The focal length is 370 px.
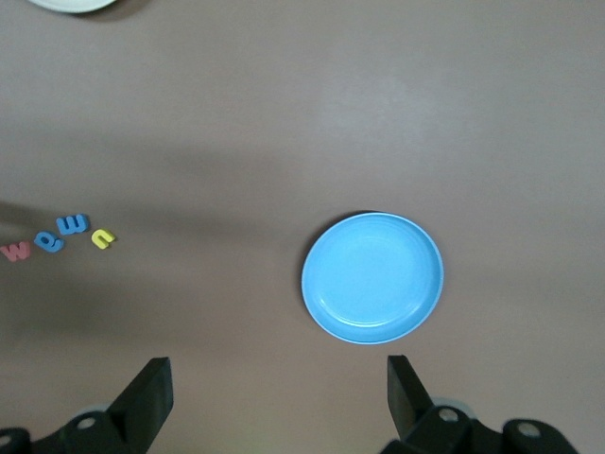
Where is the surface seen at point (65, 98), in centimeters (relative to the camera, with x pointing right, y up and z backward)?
(-30.2, 16.4, -45.8)

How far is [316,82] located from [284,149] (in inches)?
3.68

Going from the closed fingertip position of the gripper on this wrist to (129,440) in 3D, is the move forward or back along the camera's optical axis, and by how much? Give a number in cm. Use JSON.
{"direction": "back", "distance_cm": 5.0}

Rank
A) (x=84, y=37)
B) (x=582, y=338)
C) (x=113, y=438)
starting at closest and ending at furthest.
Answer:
(x=113, y=438)
(x=84, y=37)
(x=582, y=338)

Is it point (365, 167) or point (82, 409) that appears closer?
point (365, 167)

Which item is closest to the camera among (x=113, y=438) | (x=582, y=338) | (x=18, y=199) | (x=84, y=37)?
(x=113, y=438)

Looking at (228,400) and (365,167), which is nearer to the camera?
(365,167)

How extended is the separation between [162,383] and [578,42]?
0.591m

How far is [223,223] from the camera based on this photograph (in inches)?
19.90

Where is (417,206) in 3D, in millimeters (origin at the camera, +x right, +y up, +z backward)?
(156, 30, -507)

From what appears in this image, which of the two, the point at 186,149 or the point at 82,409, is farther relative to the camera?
the point at 82,409

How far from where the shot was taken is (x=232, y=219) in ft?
1.656

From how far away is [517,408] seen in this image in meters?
0.599

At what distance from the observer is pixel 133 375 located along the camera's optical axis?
56.3 cm

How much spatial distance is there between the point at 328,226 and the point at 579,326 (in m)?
0.426

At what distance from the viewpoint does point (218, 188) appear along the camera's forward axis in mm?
493

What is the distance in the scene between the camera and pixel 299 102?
0.468 m

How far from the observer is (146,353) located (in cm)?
55.4

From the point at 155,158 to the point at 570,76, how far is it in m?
0.550

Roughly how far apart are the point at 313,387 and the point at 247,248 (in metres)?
0.251

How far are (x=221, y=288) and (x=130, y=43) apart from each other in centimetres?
33.9

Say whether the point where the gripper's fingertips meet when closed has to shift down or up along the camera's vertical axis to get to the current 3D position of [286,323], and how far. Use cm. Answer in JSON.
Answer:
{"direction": "down", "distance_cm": 8.1}

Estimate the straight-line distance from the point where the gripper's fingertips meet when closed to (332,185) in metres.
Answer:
0.356

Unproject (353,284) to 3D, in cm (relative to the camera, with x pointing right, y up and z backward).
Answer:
(6.9, -8.0, -52.6)

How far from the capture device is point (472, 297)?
54.5cm

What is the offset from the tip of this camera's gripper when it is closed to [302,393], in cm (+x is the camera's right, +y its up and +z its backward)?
(0.8, -20.4, -41.7)

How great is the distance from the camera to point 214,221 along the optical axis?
504 millimetres
